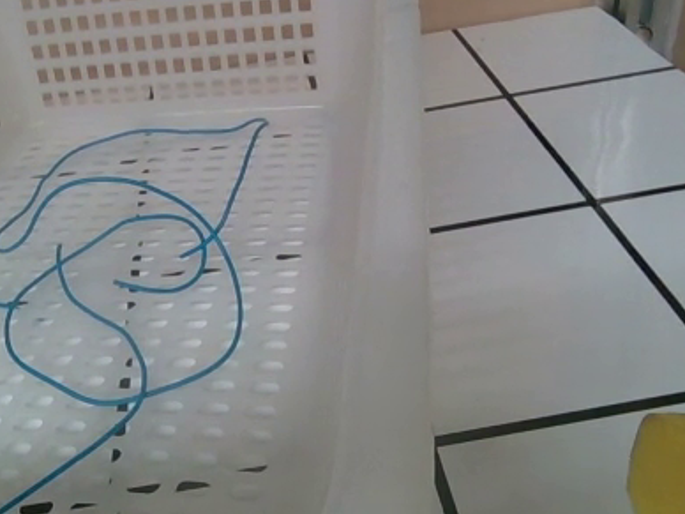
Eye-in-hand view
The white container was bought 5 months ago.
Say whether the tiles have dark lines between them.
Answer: Yes, they do.
Please report the distance between the lens and the white basket seen at (389, 122). No need to be exact.
Answer: Approximately 17 centimeters.
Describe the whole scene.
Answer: A white plastic basket with a perforated base and side sits on a white tiled surface with dark grout lines. Thin blue strands lie in loose loops inside it. Part of a yellow object shows at the lower right edge of the picture.
What is the distance between the surface at (544, 287) and the white basket seen at (389, 122), measured point to point? No need to be exact.
Answer: That's roughly 13 centimeters.
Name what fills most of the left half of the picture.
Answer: A white plastic basket.
From the camera's point of view, which is nearer: the surface at (92, 340) or the surface at (500, 486)?
Answer: The surface at (500, 486), by the look of it.
Could you check if the surface at (286, 513) is closer to the camera than 40 centimeters? True or false?
Answer: True
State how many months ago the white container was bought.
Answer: The white container was bought 5 months ago.
